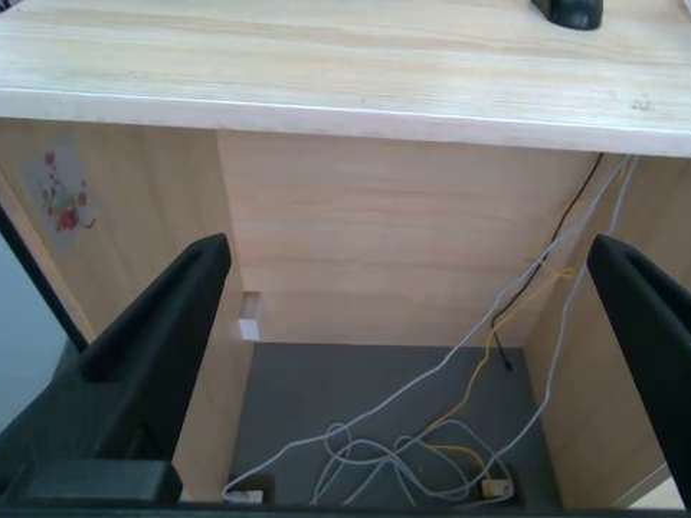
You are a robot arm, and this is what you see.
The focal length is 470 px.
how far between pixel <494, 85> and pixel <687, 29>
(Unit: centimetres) Roughly 26.6 cm in a straight line.
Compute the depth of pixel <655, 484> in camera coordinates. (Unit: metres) It's 0.742 m away.
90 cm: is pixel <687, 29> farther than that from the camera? No
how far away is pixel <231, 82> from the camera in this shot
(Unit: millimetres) 310 mm, roughly.
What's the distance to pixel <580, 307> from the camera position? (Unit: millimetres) It's about 979 mm away.
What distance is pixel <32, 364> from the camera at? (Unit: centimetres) Its depth is about 118.2 cm.
